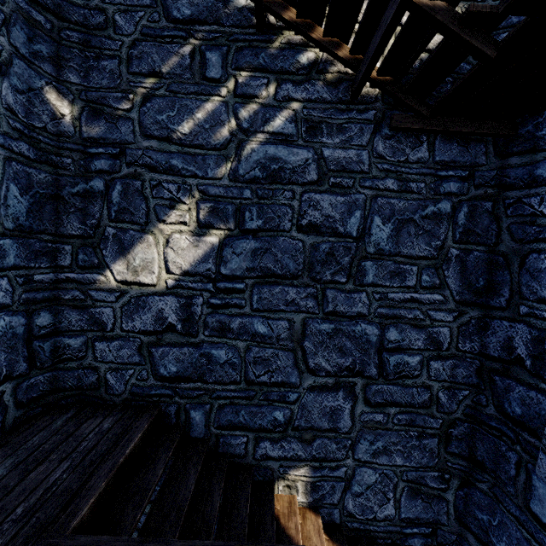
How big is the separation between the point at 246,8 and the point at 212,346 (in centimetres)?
449

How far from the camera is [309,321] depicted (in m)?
3.80

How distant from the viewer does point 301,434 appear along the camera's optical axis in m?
3.90

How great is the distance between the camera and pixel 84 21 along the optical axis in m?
3.51

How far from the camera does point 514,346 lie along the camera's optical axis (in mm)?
3377

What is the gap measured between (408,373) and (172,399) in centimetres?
335

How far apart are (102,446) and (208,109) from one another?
4261 millimetres

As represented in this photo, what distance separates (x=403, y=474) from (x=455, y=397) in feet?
4.46

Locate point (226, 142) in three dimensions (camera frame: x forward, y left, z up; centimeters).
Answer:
(364, 62, 173)

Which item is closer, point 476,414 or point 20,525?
point 20,525

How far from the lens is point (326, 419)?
3891mm

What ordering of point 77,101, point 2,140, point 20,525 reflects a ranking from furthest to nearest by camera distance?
point 77,101, point 2,140, point 20,525

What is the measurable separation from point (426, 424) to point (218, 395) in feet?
9.85

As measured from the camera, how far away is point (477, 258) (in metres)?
3.71

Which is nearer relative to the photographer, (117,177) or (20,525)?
(20,525)

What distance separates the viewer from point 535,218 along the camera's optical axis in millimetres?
3201

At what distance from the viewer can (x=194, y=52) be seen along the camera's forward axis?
3562mm

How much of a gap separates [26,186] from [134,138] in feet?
4.52

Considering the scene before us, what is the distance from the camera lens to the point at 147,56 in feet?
11.7

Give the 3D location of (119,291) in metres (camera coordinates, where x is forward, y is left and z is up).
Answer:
(3.75, 2.10, -0.25)

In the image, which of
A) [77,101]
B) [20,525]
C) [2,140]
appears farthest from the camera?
[77,101]

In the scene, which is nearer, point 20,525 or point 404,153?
point 20,525

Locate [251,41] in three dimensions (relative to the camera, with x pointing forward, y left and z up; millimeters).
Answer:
(3559, 284, 3019)
